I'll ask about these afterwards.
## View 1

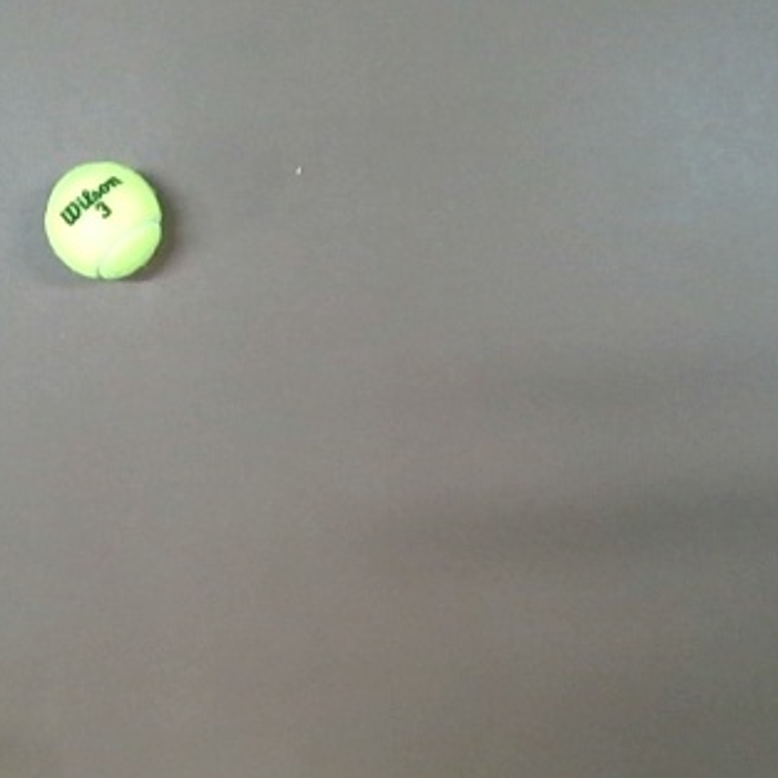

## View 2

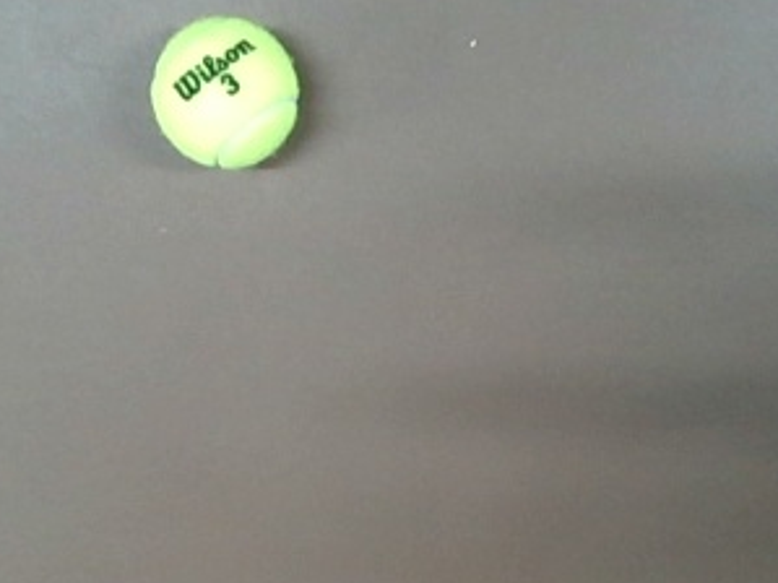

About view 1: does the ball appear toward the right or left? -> left
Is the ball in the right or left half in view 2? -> left
